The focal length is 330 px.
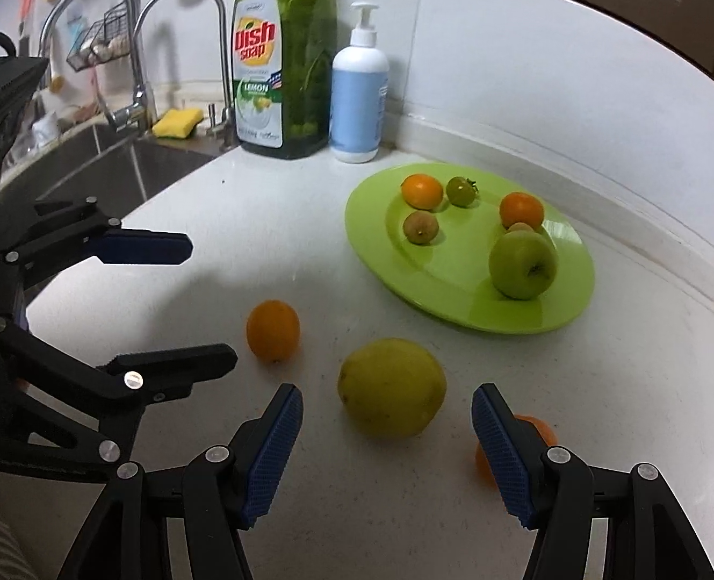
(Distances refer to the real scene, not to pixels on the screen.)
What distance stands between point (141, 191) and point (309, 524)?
71.3 centimetres

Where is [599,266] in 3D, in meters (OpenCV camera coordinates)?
(0.244, -0.026, 0.271)

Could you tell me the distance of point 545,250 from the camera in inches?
7.76

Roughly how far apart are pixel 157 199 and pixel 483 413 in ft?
1.207

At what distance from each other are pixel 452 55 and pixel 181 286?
364 mm

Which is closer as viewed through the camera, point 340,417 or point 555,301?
point 340,417

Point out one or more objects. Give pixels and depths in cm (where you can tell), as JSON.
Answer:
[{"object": "sink", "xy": [114, 166]}, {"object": "yellow sponge", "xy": [177, 123], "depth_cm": 46.2}, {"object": "yellow lemon-like fruit", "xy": [392, 387], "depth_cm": 13.8}]

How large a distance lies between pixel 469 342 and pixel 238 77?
1.193 feet

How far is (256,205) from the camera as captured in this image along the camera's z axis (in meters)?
0.301

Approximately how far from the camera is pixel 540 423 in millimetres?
131

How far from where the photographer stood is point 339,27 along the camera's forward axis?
0.331 metres

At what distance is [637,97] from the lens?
0.209 m

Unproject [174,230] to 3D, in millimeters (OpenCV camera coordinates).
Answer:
(-171, -56, 273)

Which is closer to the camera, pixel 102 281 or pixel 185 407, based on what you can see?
pixel 185 407

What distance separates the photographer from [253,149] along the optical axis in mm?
375

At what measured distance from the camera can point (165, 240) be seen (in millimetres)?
154

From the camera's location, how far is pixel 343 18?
320mm
